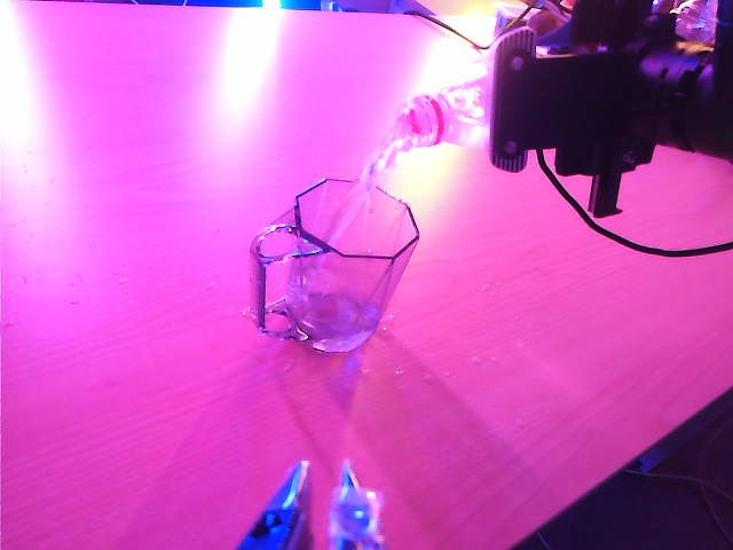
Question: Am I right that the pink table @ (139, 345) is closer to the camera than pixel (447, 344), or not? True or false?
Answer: true

